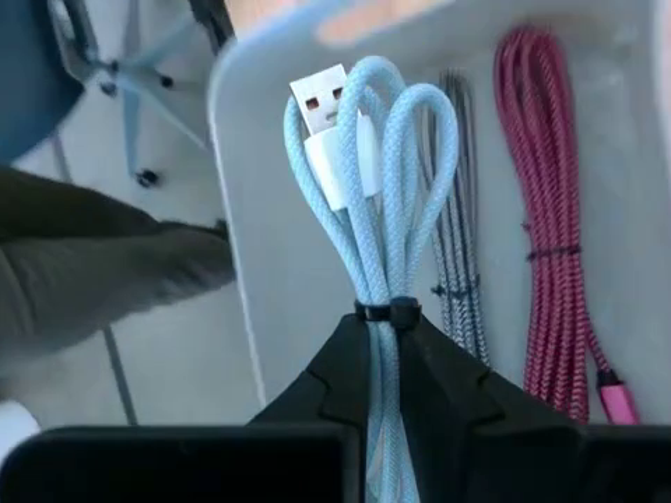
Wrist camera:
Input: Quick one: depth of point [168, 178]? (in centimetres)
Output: about 139.9 centimetres
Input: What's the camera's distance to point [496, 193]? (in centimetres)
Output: about 19.2 centimetres
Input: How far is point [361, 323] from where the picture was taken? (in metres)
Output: about 0.096 metres
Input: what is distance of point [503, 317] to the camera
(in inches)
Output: about 7.8 inches
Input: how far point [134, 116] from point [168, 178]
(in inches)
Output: about 9.3 inches
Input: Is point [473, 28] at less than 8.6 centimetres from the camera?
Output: nope
